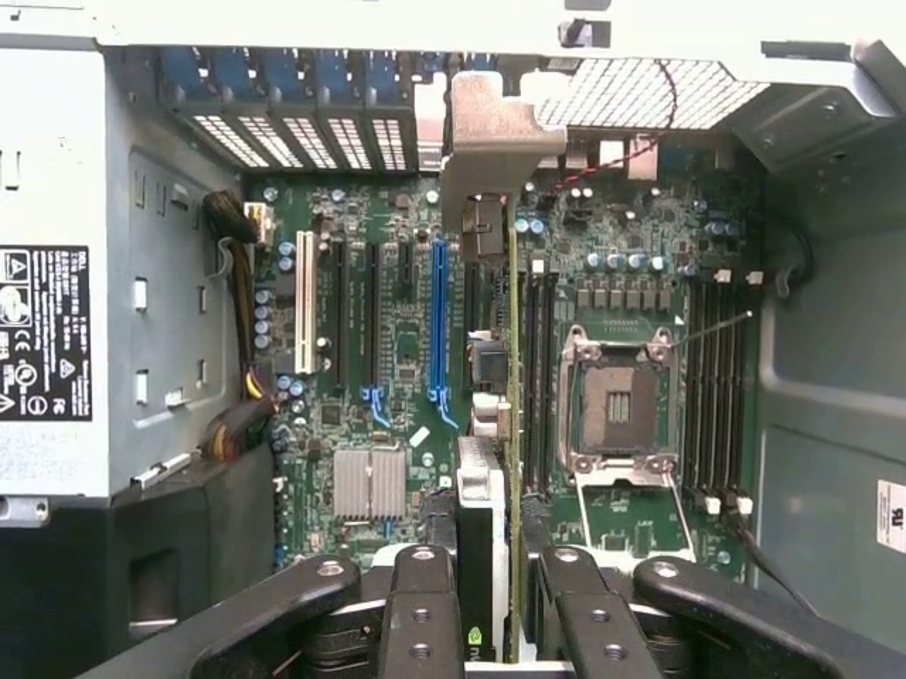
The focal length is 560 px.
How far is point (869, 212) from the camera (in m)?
0.270
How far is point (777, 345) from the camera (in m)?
0.348
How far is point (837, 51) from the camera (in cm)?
21.9
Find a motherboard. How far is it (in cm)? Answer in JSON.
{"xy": [382, 331], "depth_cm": 35.0}
